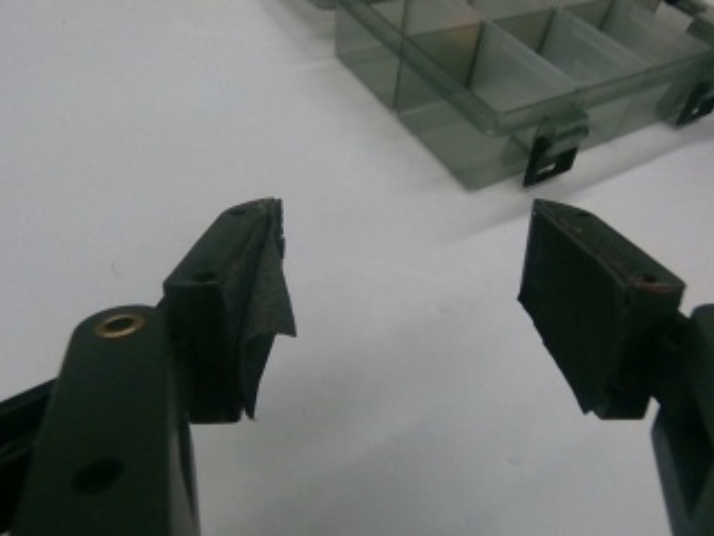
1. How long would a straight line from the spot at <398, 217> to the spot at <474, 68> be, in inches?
4 inches
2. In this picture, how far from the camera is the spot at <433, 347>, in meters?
0.16 meters
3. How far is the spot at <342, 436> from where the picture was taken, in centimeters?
14 centimeters
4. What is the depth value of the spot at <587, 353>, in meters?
0.09 meters
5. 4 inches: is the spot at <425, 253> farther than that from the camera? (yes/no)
yes
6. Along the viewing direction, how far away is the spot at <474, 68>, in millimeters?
243 millimeters
